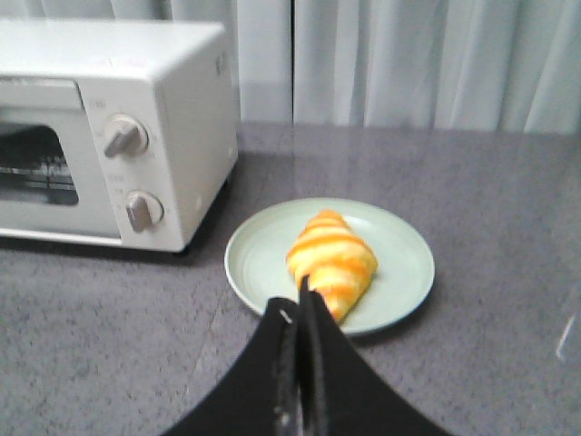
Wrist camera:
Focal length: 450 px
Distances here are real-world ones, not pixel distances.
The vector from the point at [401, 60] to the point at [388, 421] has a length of 701 mm.
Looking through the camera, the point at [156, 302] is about 415 mm away.
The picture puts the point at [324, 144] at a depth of 700 mm.
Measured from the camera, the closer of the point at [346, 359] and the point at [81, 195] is the point at [346, 359].
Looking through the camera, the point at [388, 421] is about 63 mm away.
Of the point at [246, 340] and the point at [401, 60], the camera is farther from the point at [401, 60].
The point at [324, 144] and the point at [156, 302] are 384 mm apart.
